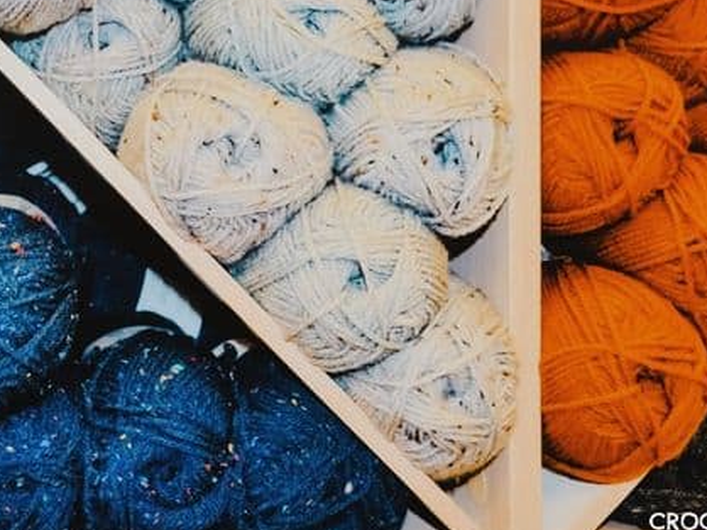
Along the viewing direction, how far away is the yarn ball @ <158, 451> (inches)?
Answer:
25.3
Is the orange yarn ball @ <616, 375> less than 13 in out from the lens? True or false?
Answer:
false
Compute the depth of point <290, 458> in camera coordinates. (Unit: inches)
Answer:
25.7
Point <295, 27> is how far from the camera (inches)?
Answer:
24.7
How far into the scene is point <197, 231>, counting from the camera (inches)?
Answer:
24.4
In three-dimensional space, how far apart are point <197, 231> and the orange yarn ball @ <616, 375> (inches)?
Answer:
8.7
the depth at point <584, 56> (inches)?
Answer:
26.2
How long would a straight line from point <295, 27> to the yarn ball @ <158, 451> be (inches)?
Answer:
8.4
